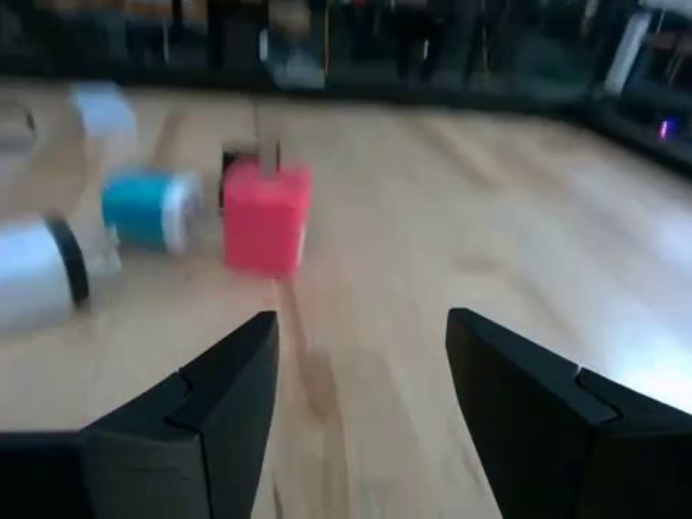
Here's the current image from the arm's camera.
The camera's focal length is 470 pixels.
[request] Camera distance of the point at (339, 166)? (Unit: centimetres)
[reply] 32.8 centimetres
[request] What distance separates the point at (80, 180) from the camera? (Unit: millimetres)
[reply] 257 millimetres
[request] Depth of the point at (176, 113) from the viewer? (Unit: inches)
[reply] 15.2 inches
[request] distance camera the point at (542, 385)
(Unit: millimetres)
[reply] 70 millimetres
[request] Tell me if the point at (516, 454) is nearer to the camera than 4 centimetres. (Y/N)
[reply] N
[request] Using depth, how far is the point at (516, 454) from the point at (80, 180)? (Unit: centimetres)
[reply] 26.3 centimetres
